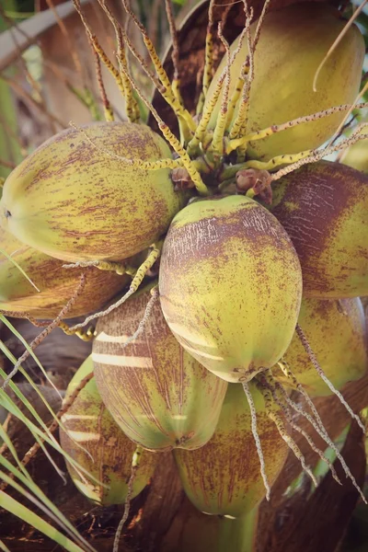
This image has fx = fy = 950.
Depth check: which is nearer the camera, the coconut with brown patches at x=231, y=286 or pixel x=303, y=49?
coconut with brown patches at x=231, y=286

In three-dimensional space, how far apart are pixel x=99, y=157 and the brown nodule at x=255, y=183 (millimetres)? Just the number.
205

the camera and the brown nodule at x=255, y=183 less than 500 mm apart?
no

How far does pixel x=99, y=157 lie from the point of view of this shot (millimetres)? Just the number.
1133

Is pixel x=65, y=232 less than 700 mm out from the lens?
no

Give me the range from the camera to pixel x=337, y=182. Report lengths in millimetres. Just the number.
1240

Please give distance of pixel x=337, y=182 from the coconut with brown patches at x=231, y=286. Report lengths in millimetres. Just the number.
262

Tell me how far it is between pixel x=303, y=49 and pixel x=65, y=232. Report lengths in millimetres. Just the number.
426

